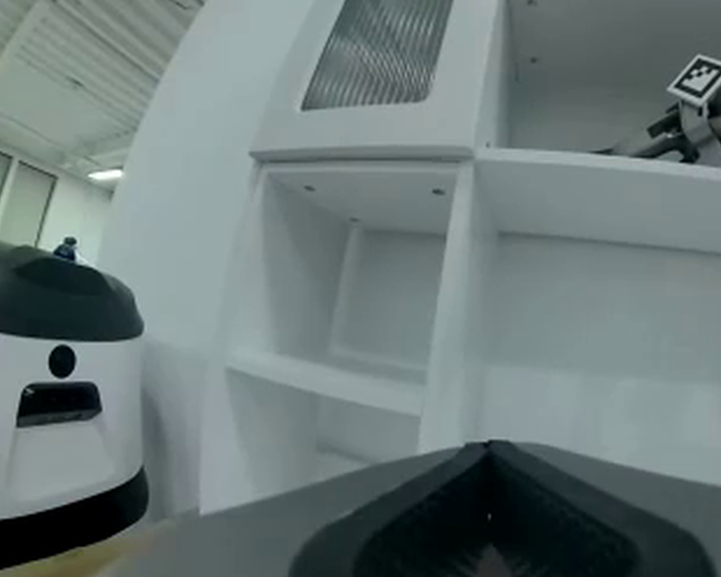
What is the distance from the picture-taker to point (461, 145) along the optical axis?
12.51 inches

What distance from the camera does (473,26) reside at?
0.336 meters

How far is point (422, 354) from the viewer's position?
551 millimetres

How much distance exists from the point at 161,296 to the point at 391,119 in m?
0.828

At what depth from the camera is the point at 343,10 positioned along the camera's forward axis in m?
0.448

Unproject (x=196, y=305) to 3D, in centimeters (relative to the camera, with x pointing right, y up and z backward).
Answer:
(-39.1, -4.3, -86.0)

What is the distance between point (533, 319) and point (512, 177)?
0.243m

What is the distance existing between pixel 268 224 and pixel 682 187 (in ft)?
1.612

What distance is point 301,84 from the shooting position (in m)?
0.442

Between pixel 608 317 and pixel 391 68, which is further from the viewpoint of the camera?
pixel 608 317

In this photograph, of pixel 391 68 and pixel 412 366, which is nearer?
pixel 391 68

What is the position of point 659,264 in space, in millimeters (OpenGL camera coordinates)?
(439, 32, -396)

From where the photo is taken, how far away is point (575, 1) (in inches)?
13.33

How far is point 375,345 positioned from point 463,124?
1.260ft

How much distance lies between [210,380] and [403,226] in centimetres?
35.2

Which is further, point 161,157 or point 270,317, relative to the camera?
point 161,157

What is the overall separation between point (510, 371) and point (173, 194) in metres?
0.986

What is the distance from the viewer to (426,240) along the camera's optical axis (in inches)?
22.60

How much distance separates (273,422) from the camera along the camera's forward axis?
20.28 inches

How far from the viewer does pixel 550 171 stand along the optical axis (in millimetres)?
300

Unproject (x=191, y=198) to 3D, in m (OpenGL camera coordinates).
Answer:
(-0.455, 0.227, -0.939)
